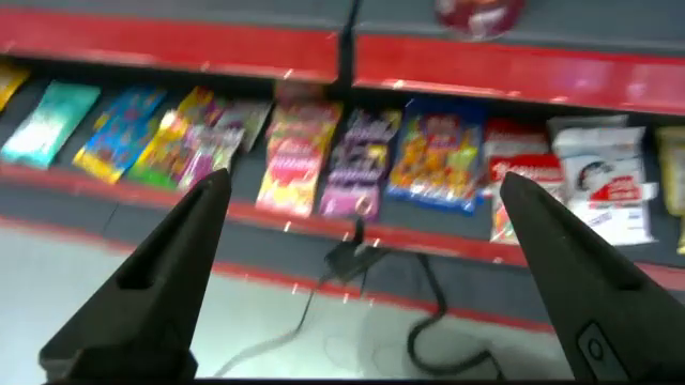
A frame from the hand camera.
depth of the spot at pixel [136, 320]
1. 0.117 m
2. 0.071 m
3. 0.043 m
2
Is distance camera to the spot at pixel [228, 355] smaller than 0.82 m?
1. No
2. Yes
1
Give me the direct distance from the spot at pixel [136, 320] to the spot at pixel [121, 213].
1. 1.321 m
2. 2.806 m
1
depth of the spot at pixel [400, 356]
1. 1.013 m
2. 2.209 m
1
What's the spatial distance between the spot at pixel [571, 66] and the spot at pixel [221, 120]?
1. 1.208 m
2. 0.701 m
2
